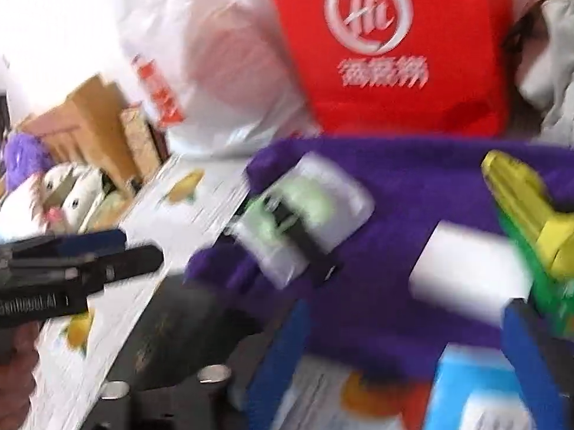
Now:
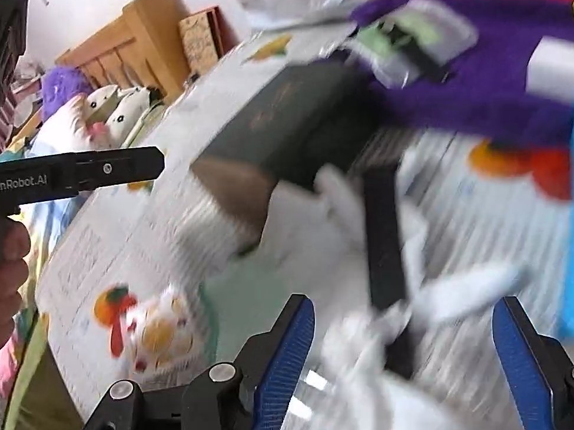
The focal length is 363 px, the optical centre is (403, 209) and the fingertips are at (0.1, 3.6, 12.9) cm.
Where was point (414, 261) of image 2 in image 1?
out of view
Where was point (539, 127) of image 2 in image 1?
[415, 360]
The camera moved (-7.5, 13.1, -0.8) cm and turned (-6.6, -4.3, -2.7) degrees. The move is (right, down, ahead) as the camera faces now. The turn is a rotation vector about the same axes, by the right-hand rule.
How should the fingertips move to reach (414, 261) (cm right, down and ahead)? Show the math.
Match in image 1: out of view, so can't triangulate
Depth by eye ≈ 19.4 cm
Right of the camera = (x − centre x) × depth / focal length = (414 − 403) × 19.4 / 363 = 0.6 cm
Down from the camera = (y − centre y) × depth / focal length = (261 − 209) × 19.4 / 363 = 2.8 cm
Offset = (right, down, depth) − fingertips = (0.6, 2.8, 19.4) − (0.1, 3.6, 12.9) = (0.5, -0.8, 6.5) cm
Is that point where the fingertips would close? no
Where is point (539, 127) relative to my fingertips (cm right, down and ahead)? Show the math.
Match in image 1: (415, 360)
Lens distortion: too large to triangulate
Depth by eye ≈ 22.8 cm
Right of the camera ≈ 9.1 cm
Down from the camera ≈ -5.6 cm
Offset = (right, down, depth) − fingertips = (9.1, -5.6, 22.8) − (0.1, 3.6, 12.9) = (9.0, -9.2, 9.9) cm
Is that point where the fingertips would close? no
